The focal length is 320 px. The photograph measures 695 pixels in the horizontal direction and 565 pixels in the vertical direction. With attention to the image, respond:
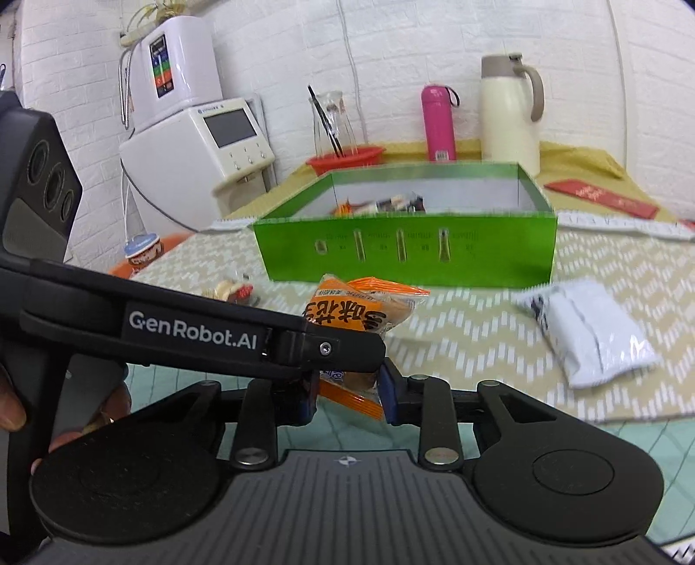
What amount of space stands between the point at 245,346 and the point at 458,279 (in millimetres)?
224

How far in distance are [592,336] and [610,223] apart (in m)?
0.28

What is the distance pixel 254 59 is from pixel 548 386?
98.3cm

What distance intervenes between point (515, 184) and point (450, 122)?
12.44 inches

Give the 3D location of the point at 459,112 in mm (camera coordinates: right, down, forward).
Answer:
(257, -393, 643)

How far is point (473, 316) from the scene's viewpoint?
9.24 inches

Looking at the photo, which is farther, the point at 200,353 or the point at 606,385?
the point at 606,385

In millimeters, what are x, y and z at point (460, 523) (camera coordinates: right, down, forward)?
(18, 38, 38)

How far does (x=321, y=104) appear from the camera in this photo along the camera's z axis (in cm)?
62.8

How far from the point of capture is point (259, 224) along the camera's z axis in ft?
1.00

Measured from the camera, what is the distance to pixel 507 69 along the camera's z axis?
46.8cm

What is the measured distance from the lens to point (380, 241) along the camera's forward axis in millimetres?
270

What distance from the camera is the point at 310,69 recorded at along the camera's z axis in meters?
0.71

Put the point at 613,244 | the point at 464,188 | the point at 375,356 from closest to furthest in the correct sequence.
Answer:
the point at 375,356
the point at 613,244
the point at 464,188

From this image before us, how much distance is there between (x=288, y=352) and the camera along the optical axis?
0.269 feet

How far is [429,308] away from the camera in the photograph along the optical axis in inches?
10.03

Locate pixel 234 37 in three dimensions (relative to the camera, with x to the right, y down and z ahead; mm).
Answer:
(-336, -726, 711)

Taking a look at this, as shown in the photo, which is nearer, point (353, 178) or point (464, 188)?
point (464, 188)

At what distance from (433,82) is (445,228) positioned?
0.58 m

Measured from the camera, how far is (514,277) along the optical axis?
245 millimetres

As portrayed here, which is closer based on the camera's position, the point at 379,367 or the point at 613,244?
the point at 379,367

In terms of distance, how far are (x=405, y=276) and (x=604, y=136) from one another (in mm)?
677

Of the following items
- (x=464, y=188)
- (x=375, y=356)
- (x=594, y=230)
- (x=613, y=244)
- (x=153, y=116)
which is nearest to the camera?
(x=375, y=356)
